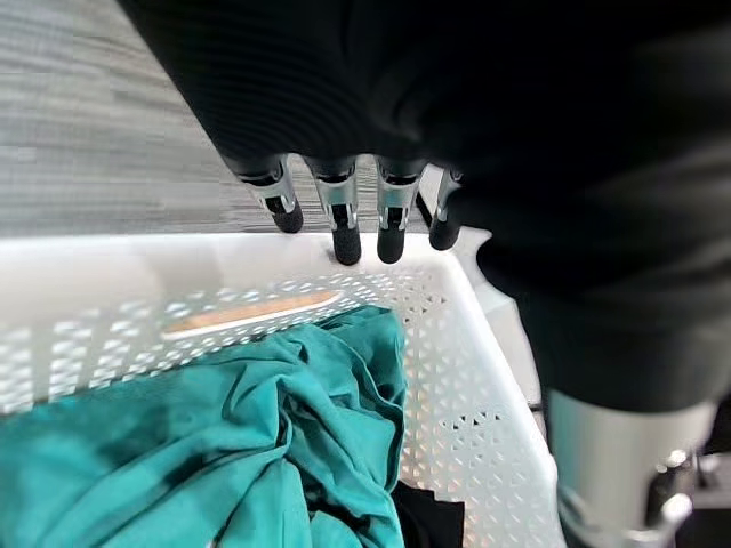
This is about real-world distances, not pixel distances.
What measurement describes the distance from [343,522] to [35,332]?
0.611 ft

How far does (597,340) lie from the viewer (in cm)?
6.4

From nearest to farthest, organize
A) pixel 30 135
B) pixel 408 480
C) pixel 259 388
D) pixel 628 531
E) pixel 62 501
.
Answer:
pixel 628 531 < pixel 62 501 < pixel 259 388 < pixel 408 480 < pixel 30 135

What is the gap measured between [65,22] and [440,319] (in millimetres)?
788

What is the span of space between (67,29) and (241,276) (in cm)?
74.4

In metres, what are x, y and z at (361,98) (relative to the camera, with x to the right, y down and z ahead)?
(-0.002, -0.034, 0.062)

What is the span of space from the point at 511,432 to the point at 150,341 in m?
0.24

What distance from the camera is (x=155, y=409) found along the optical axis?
0.601ft

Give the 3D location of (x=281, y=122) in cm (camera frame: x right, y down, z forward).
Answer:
(-1.8, -3.4, 7.1)

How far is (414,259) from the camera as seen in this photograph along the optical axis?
248mm

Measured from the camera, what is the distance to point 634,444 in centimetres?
7.1

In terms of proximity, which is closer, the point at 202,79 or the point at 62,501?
the point at 202,79

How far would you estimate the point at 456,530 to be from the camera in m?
0.29

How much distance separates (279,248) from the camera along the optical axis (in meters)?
0.16

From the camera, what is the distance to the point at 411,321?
0.946 feet

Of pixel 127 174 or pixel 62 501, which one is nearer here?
pixel 62 501

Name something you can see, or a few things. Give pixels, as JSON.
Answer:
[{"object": "teal garment", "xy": [229, 445]}, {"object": "wall", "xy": [481, 377]}]

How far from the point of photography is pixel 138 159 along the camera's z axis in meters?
0.60
